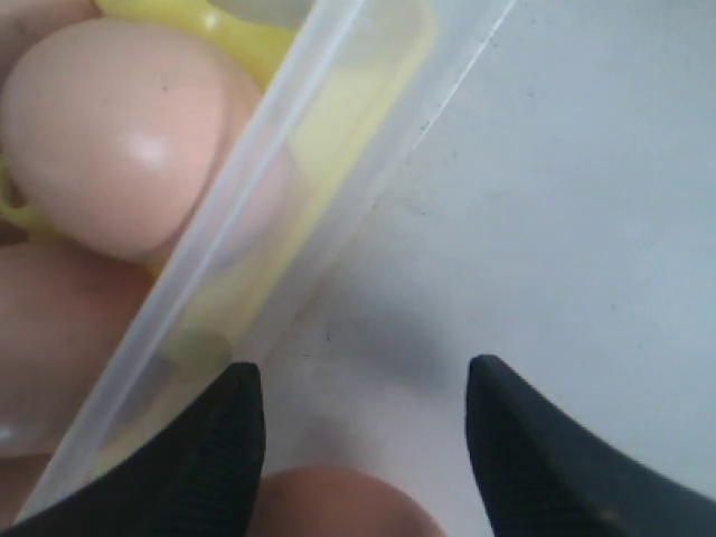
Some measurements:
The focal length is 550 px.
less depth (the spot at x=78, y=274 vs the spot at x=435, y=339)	The spot at x=78, y=274
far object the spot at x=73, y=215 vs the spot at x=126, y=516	The spot at x=73, y=215
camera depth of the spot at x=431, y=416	138 millimeters
